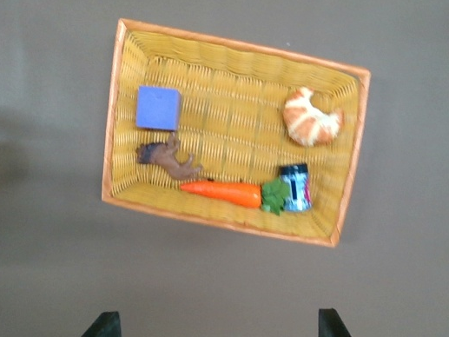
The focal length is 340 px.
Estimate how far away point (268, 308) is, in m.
0.626
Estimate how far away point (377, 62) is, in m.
0.574
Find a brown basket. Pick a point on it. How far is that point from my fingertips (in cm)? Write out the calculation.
Where the fingertips would meet: at (221, 314), depth ≈ 16.4 cm
Brown basket: at (234, 84), depth ≈ 57.4 cm
Ahead = object depth - fingertip depth = 57.4 - 16.4 = 41.0 cm
Right of the fingertips ≈ -0.4 cm
Down from the fingertips ≈ -24.4 cm
Total distance = sqrt(ahead^2 + right^2 + down^2) = sqrt(41.0^2 + (-0.4)^2 + (-24.4)^2) = 47.7 cm
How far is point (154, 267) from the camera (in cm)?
61.5
